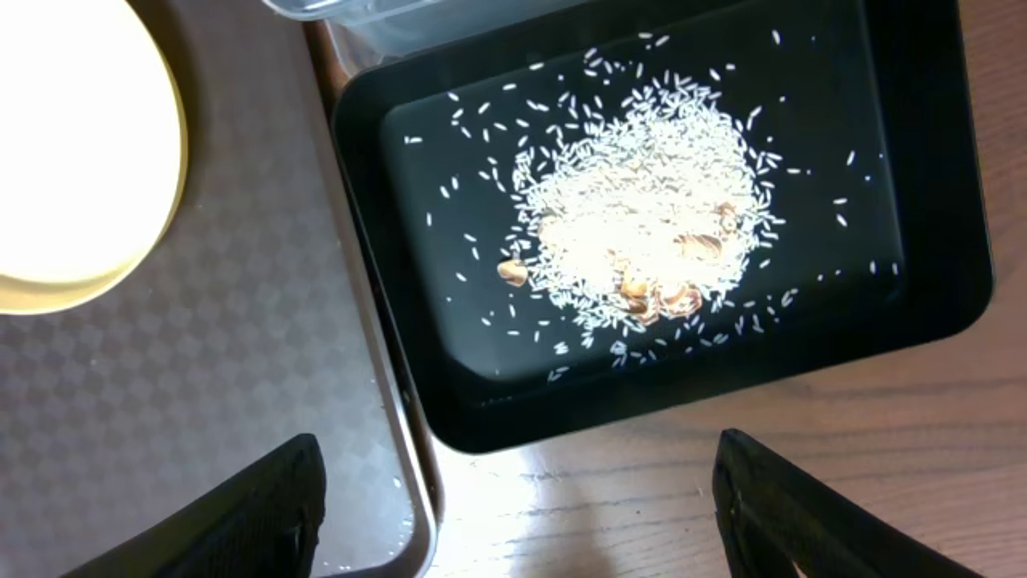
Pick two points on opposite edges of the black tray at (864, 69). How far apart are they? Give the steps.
True size ≈ 28.0 cm
Opposite edges: (372, 269), (970, 119)
Size in the image = √((970 - 372)² + (269 - 119)²) = 617 px
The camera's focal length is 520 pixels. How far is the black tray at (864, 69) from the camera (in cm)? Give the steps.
Depth = focal length · true size / size in the image = 520 · 28.0 / 617 = 23.6 cm
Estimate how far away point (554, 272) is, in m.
0.279
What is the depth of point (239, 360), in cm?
29.2
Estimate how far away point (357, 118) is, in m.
0.248
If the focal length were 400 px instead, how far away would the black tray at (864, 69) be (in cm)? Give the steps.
Depth = focal length · true size / size in the image = 400 · 28.0 / 617 = 18.2 cm
